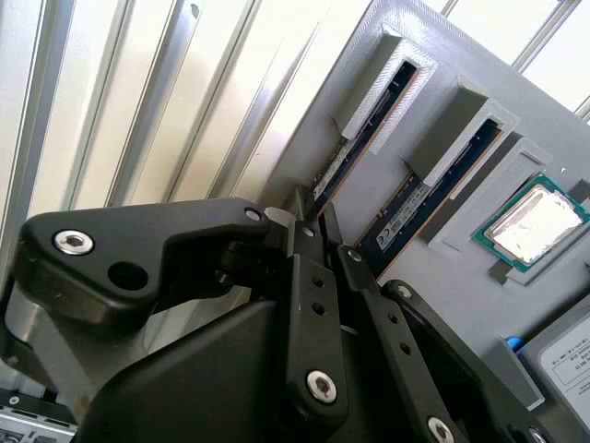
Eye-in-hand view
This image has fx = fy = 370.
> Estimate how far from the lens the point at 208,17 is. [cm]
Around 13.2 cm.
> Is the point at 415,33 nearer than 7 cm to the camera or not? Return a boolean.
false
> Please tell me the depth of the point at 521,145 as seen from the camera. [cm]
13.8 cm.
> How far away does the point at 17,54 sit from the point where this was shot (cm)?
13.7 cm, roughly.
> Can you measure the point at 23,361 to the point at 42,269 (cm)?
I get 2.5 cm.
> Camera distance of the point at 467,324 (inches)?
The point at 467,324 sits about 7.9 in away.
